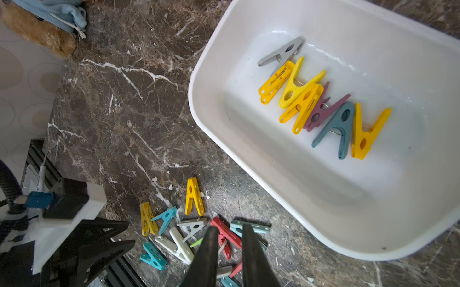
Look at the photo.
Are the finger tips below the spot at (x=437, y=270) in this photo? No.
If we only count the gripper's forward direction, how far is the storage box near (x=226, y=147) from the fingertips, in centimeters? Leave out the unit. 8.7
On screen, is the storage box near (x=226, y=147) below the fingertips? No.
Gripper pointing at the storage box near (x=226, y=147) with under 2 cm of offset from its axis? Yes.
